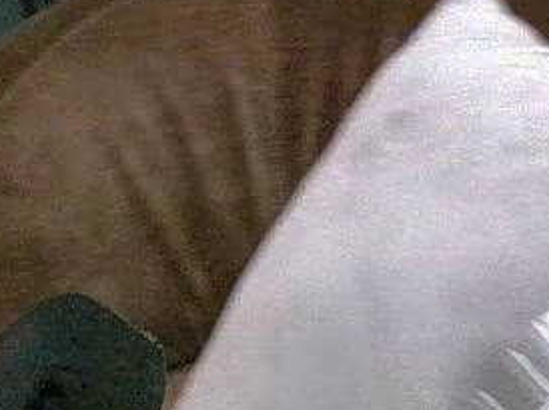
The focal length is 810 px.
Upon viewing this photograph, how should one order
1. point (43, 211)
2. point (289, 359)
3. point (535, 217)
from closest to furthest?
point (535, 217)
point (289, 359)
point (43, 211)

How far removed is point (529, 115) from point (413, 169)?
0.156 feet

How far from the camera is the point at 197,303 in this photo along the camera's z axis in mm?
733

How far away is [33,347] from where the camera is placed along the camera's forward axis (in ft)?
0.280

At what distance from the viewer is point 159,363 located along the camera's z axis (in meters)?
0.107

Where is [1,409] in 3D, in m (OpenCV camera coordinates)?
(-0.024, 0.018, 0.073)

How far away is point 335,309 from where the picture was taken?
0.999 feet

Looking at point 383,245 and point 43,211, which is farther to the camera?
point 43,211

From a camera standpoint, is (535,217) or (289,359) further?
(289,359)

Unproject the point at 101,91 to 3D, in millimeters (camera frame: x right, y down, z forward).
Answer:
(-134, -88, 681)

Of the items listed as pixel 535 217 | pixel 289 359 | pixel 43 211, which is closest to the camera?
pixel 535 217

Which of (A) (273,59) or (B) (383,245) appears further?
(A) (273,59)

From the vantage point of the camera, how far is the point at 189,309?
2.406 ft

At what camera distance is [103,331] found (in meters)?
0.098

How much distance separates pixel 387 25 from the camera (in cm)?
66.0

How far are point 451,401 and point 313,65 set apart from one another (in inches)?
18.28

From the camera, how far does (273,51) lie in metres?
0.690

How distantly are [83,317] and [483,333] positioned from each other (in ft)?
0.572

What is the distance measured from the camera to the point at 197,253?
715mm

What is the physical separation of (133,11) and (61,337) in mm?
639

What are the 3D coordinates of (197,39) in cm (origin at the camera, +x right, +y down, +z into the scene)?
(-6.0, -13.3, 69.5)

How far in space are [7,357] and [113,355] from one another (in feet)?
0.047

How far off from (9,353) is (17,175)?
1.959 ft
